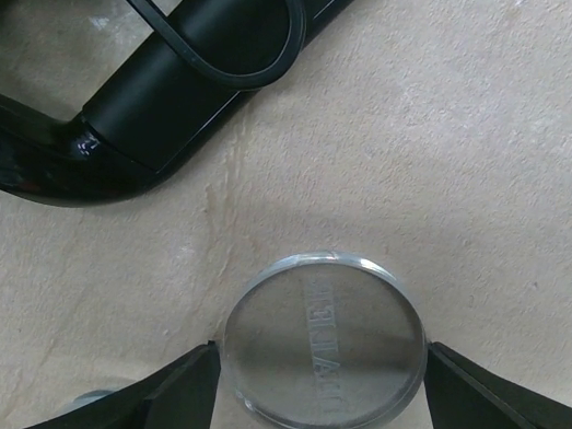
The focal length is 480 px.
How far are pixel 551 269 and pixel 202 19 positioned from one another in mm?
121

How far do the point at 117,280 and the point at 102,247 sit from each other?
0.037 feet

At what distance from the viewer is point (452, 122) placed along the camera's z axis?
5.11 inches

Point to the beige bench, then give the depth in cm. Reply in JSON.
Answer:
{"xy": [567, 129], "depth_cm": 12.8}

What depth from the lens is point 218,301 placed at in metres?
0.15

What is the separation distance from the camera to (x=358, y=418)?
0.514 ft

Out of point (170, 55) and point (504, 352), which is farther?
point (504, 352)

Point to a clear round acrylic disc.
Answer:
[324, 343]

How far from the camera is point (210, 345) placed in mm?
138

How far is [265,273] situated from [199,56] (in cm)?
6.7

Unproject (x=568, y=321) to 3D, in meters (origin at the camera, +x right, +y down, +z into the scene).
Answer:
(0.091, 0.034, 0.143)

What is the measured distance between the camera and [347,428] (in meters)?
0.16

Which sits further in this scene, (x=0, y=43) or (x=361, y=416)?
(x=361, y=416)

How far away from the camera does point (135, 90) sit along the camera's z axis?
0.364 feet

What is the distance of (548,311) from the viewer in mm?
143

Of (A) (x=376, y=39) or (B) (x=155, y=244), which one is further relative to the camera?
(B) (x=155, y=244)

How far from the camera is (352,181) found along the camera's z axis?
0.14 m

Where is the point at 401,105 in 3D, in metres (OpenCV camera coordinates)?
(0.032, -0.030, 0.130)

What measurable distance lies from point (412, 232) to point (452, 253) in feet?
0.05
